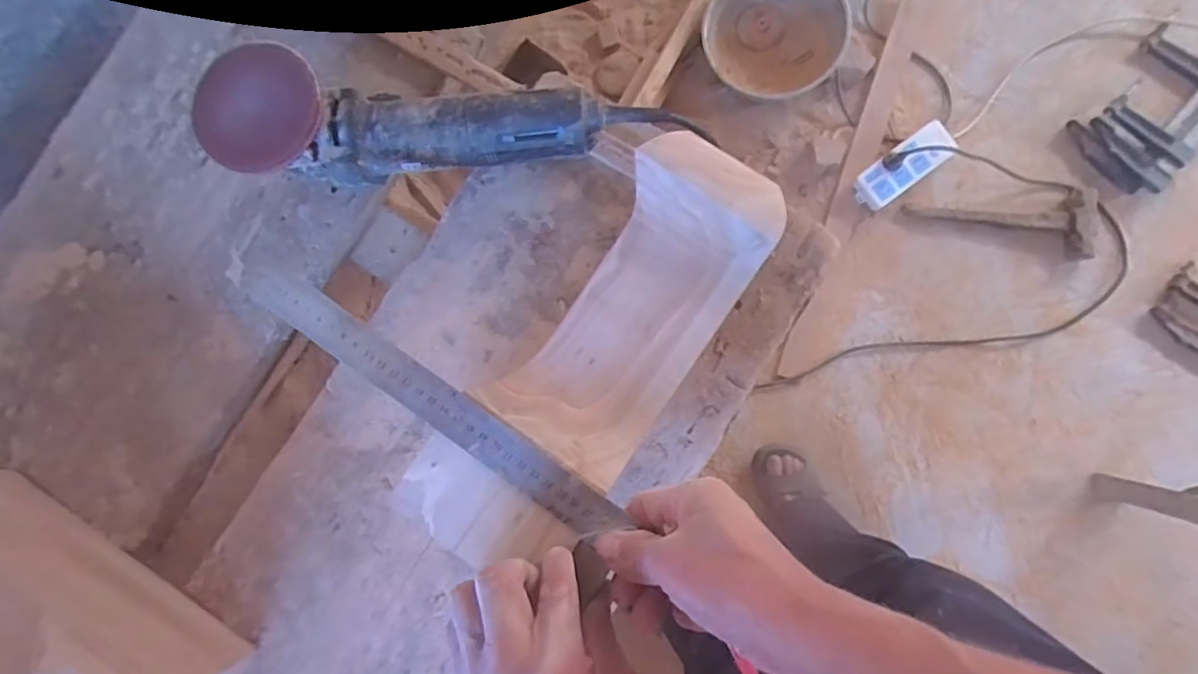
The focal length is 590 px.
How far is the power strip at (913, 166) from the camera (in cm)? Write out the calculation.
Endpoints: (857, 201), (948, 132)
Real size ~ 22.0 cm
Apparent size = sqrt((948 - 857)**2 + (201 - 132)**2) = 114 px
Distance = focal length * real size / apparent size = 590 * 22.0 / 114 = 113.9 cm
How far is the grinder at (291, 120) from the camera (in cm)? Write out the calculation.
Endpoints: (191, 102), (595, 138)
Real size ~ 31.7 cm
Apparent size = sqrt((595 - 191)**2 + (138 - 102)**2) = 406 px
Distance = focal length * real size / apparent size = 590 * 31.7 / 406 = 46.1 cm
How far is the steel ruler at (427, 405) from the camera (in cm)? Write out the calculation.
Endpoints: (259, 274), (610, 527)
Real size ~ 27.5 cm
Apparent size = sqrt((610 - 259)**2 + (527 - 274)**2) = 433 px
Distance = focal length * real size / apparent size = 590 * 27.5 / 433 = 37.5 cm
